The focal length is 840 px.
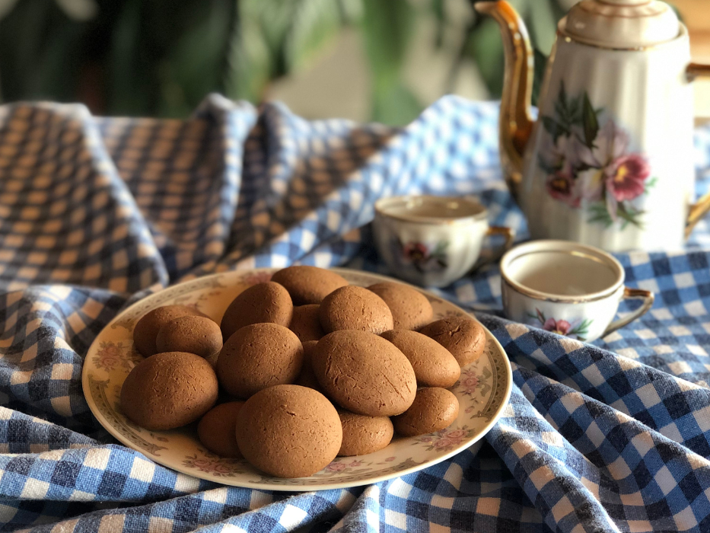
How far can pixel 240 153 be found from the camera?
1.07 m

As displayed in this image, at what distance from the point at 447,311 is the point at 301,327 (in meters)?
0.16

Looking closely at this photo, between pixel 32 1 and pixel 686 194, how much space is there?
178 centimetres

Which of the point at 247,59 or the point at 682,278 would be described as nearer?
the point at 682,278

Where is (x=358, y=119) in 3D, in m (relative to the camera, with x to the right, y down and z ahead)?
(0.01, -0.47, 2.67)

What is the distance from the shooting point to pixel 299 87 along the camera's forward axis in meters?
2.63

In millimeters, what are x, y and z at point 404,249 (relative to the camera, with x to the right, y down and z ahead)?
(49, -17, 830)

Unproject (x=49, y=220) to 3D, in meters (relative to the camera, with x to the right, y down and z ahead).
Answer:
(-0.37, -0.06, 0.99)

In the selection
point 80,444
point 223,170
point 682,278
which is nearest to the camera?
point 80,444

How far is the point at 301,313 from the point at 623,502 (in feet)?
0.91

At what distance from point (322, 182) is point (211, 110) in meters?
0.23

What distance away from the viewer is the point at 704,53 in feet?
8.02

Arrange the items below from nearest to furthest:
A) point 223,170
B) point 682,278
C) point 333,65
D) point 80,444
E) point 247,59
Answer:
point 80,444, point 682,278, point 223,170, point 247,59, point 333,65

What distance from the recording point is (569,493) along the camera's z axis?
1.85ft

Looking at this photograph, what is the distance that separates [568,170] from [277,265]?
0.30 metres

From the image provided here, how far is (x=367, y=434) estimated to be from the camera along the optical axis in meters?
0.58

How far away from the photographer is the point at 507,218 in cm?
100

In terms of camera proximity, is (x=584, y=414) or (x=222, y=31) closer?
(x=584, y=414)

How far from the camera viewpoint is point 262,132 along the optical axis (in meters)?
1.17

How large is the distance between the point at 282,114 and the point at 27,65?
1263mm

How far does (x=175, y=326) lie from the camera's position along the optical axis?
0.63 metres

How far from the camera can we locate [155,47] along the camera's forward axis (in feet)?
6.95

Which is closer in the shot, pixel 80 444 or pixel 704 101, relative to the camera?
pixel 80 444
